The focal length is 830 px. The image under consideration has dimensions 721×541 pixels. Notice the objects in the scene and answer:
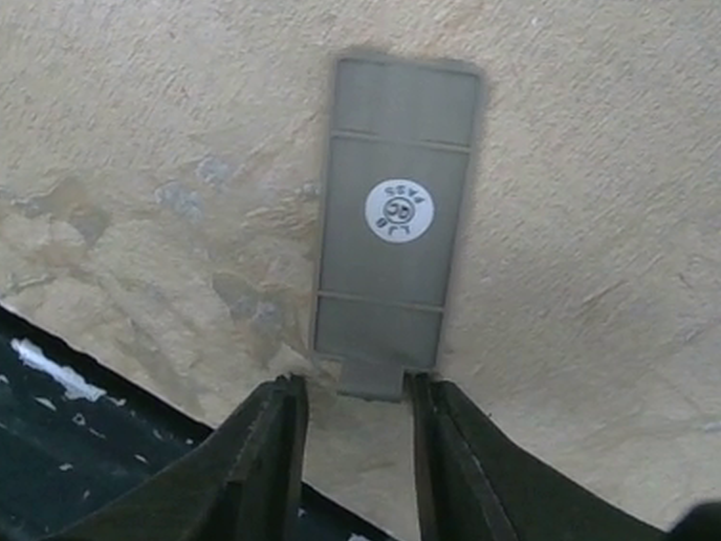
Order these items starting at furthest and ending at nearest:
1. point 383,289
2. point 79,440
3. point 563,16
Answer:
point 79,440
point 383,289
point 563,16

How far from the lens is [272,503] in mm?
111

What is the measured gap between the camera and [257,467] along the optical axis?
10.0 cm

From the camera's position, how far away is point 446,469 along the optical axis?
0.360 ft

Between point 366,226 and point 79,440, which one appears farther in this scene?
point 79,440

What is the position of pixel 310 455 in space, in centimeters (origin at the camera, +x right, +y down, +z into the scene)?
(-1.0, 3.6, 16.4)

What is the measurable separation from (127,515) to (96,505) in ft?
0.314

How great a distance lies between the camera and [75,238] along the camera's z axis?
5.80 inches

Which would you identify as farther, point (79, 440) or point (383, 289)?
point (79, 440)

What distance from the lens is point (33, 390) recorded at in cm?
16.1

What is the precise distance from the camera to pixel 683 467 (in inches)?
6.09

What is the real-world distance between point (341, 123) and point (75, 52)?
0.044 metres

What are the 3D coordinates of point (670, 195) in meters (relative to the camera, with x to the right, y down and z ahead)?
(0.049, -0.012, 0.131)

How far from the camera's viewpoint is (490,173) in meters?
0.133

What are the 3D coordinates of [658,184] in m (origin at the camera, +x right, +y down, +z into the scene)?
(0.047, -0.014, 0.130)

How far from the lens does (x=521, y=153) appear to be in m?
0.131

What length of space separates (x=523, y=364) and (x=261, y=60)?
6.9 cm

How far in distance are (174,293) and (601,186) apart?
7.6 cm

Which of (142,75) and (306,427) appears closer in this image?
(142,75)

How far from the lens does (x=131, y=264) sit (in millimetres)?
148

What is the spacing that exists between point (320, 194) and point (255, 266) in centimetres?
1.9

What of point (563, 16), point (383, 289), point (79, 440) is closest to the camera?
point (563, 16)

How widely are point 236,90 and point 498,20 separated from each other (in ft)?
0.138
